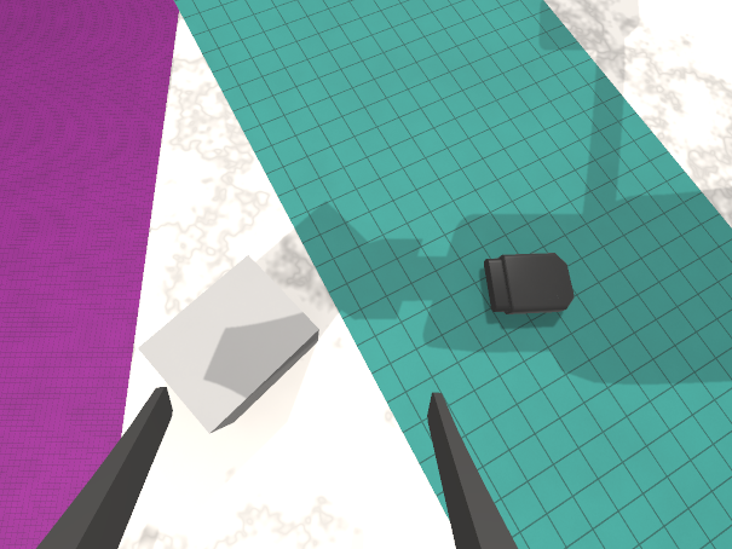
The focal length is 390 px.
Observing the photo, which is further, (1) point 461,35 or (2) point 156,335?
(1) point 461,35

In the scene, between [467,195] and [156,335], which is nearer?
[156,335]

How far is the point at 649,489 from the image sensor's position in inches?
8.18

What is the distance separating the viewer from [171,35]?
1.228 metres

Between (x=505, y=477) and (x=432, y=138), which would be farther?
(x=432, y=138)

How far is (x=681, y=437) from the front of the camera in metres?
0.217

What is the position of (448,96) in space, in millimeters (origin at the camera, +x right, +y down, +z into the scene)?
(52, -115, 259)

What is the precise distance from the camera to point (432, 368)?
20.9cm

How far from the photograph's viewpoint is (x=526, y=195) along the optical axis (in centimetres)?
24.6

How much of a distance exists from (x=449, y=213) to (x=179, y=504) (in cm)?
20.5

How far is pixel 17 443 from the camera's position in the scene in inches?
34.10

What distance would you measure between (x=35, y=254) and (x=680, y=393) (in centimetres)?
130.8

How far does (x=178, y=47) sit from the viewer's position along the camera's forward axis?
0.244 meters

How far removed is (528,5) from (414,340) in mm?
255

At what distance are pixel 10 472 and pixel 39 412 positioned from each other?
13.6 centimetres

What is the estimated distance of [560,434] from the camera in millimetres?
209

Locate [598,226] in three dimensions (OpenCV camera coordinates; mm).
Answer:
(136, -29, 246)
